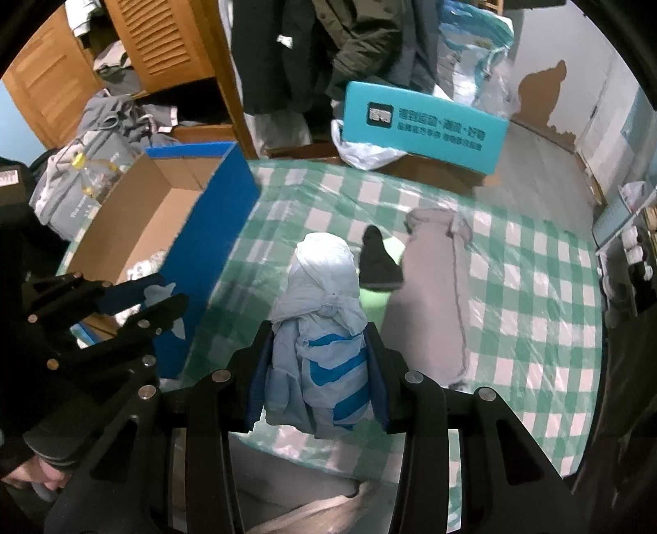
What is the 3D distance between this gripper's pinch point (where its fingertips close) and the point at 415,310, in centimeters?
16.8

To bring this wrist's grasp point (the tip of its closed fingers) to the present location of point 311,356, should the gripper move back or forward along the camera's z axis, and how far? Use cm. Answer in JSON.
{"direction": "back", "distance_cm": 3.9}

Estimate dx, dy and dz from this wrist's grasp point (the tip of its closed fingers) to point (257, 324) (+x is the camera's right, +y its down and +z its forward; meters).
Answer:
(-0.074, 0.034, 0.161)

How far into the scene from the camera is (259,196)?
0.39 metres

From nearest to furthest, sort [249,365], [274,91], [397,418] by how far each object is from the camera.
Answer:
[397,418] < [249,365] < [274,91]

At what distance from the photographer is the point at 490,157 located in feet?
1.35

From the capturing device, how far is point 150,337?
11.2 centimetres

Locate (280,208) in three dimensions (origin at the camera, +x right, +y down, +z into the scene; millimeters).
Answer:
(-55, -82, 358)

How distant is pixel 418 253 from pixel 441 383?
0.486 feet

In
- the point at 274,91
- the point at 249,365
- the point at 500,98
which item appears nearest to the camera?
the point at 249,365

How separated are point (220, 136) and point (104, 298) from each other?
2.942 feet

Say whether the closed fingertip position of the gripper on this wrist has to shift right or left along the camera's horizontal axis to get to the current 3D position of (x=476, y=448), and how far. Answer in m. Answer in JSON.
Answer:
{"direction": "right", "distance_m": 0.043}

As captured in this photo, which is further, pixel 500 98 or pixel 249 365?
pixel 500 98

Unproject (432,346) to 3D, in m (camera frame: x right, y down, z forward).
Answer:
(0.121, 0.085, 0.240)

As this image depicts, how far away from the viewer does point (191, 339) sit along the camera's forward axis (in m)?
0.29

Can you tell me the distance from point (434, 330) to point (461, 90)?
481 millimetres

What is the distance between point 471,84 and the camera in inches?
13.76

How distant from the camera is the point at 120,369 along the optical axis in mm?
86

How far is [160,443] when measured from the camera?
4.6 centimetres

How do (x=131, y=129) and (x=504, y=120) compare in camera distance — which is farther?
(x=131, y=129)

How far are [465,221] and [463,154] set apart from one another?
270 mm

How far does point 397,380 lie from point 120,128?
113.7 cm

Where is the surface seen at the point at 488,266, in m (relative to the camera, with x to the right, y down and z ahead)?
(0.244, 0.001, 0.304)

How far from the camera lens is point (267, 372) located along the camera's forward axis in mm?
93

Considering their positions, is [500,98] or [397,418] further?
[500,98]

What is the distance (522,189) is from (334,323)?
3.886 ft

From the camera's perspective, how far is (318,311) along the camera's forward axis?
0.10 metres
